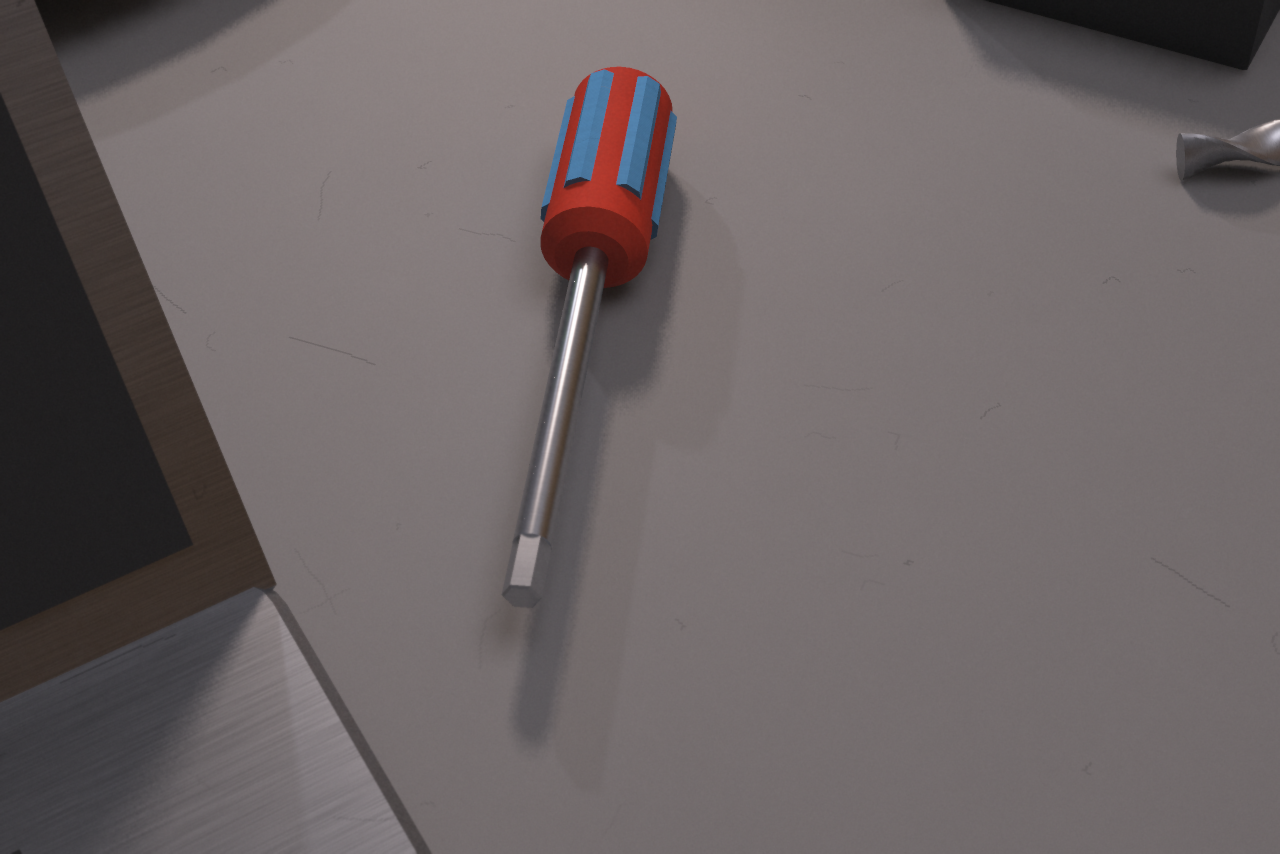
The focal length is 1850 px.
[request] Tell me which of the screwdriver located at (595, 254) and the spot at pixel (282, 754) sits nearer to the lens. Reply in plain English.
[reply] In the comparison between the screwdriver located at (595, 254) and the spot at pixel (282, 754), the closer to the camera is the spot at pixel (282, 754).
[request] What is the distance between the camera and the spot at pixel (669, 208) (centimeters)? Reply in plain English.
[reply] The camera is separated from the spot at pixel (669, 208) by 35.0 centimetres.
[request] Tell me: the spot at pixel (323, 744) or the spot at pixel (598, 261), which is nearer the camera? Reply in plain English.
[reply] Of the spot at pixel (323, 744) and the spot at pixel (598, 261), the camera is closer to the spot at pixel (323, 744).
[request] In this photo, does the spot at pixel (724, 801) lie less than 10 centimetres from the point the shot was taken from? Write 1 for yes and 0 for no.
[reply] 0
